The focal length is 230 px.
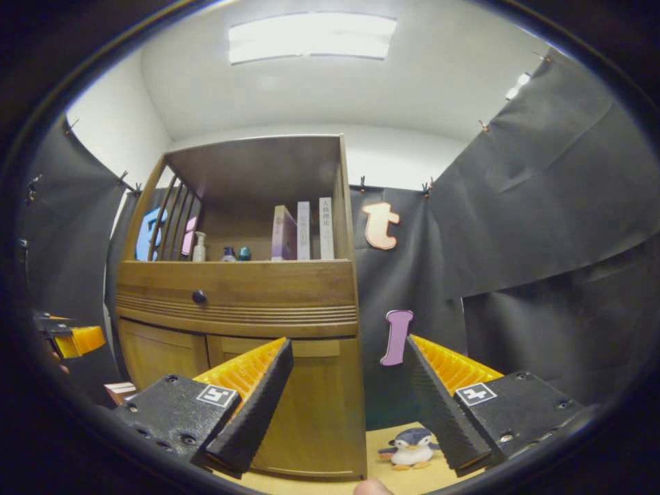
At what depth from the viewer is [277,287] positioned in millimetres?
358

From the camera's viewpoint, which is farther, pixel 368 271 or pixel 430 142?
pixel 430 142

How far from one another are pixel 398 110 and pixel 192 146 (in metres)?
2.043

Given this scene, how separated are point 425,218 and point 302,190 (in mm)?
768

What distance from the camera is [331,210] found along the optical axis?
2.290 feet

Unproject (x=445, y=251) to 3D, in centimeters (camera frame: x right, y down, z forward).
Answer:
(59.7, 2.4, 103.0)

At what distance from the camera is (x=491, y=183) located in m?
0.700

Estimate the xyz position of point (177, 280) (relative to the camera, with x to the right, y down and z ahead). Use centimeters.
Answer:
(-29.4, 6.9, 34.3)

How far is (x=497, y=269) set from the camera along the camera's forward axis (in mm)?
620

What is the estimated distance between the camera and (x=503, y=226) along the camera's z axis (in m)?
0.615

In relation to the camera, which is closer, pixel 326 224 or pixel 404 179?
pixel 326 224

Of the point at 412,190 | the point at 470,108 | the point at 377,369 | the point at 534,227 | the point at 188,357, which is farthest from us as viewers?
the point at 470,108

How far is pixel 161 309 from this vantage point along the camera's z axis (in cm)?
31.5

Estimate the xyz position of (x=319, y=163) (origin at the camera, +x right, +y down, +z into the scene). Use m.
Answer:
(-0.039, -0.313, 0.683)

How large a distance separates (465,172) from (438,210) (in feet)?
1.065

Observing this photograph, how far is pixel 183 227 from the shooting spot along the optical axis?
691 millimetres

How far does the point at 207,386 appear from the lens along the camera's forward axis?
0.070 metres

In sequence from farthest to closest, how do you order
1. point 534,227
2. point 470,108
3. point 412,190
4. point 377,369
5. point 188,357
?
point 470,108 → point 412,190 → point 377,369 → point 534,227 → point 188,357

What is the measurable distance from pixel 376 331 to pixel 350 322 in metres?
0.656

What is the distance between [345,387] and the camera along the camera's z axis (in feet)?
1.043

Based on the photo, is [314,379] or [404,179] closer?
[314,379]

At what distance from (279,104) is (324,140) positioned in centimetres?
164.7

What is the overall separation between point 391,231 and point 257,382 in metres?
1.114
